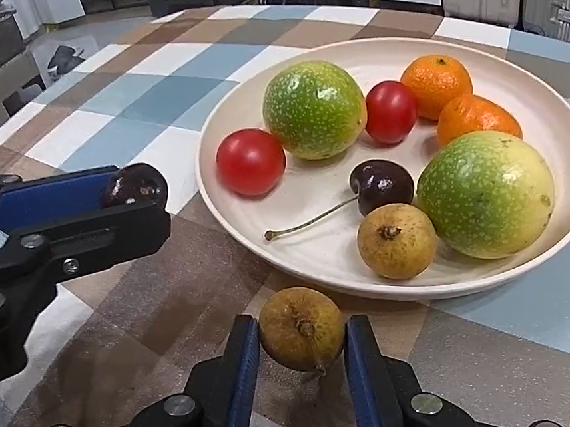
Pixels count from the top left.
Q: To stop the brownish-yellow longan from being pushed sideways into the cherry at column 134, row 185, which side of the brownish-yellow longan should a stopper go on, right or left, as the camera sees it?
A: left
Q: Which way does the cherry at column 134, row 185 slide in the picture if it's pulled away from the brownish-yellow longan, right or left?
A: left
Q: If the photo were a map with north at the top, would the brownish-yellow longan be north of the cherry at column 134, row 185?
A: no
